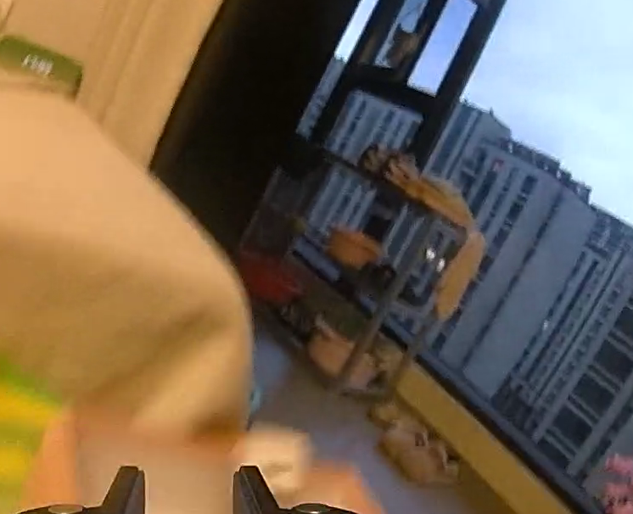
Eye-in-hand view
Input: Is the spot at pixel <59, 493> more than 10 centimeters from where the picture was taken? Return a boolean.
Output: True
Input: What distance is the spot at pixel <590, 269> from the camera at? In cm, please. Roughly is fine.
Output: 242
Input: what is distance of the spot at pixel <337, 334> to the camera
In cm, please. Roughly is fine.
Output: 243
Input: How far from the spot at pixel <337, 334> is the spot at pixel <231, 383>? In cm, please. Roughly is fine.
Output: 197
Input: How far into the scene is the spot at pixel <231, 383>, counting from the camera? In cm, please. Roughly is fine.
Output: 47
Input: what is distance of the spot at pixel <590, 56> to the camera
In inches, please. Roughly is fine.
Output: 98
